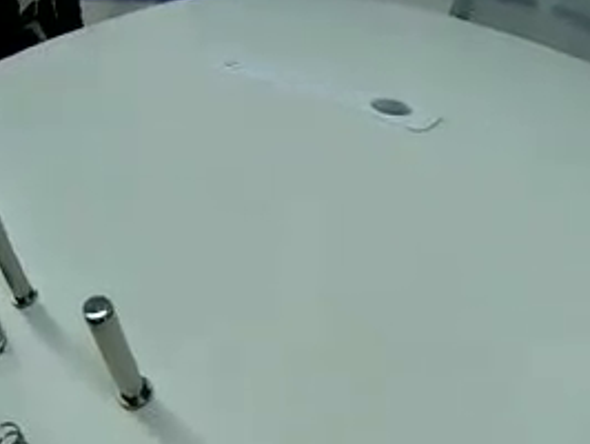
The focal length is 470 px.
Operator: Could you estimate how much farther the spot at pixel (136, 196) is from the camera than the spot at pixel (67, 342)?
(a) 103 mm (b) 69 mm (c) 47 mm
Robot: (a) 103 mm
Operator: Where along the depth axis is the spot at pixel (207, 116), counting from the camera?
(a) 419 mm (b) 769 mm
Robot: (a) 419 mm
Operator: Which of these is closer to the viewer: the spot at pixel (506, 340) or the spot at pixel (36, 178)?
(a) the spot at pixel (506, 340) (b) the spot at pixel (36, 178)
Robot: (a) the spot at pixel (506, 340)
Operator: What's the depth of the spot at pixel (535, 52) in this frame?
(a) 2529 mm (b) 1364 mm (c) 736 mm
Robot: (c) 736 mm
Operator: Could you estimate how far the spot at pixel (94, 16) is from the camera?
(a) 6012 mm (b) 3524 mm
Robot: (b) 3524 mm
